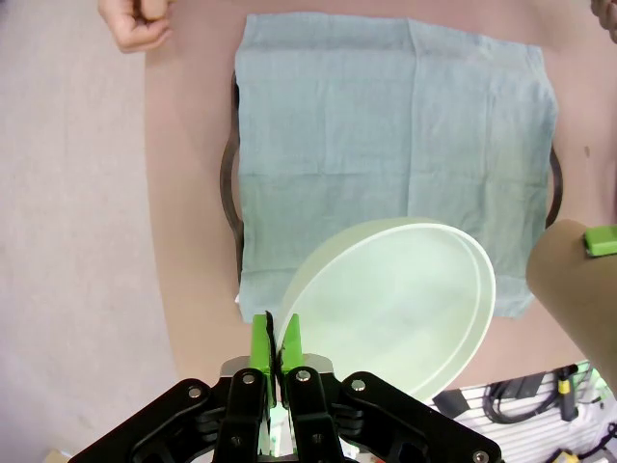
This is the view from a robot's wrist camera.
What depth does the camera see the mint bowl at (396, 303) at? -> about 171 mm
Given the spot at pixel (127, 292) and the spot at pixel (240, 119), return the one closer to the camera. -> the spot at pixel (240, 119)
Could you tell me how far apart the mint bowl at (396, 303) and the spot at pixel (174, 436) really are? -> about 123 mm
Between the spot at pixel (412, 158) and the spot at pixel (580, 210), what's the distance? -> about 286 mm
If I'm looking through this camera, how far away is the spot at pixel (412, 158)? -> about 389 mm
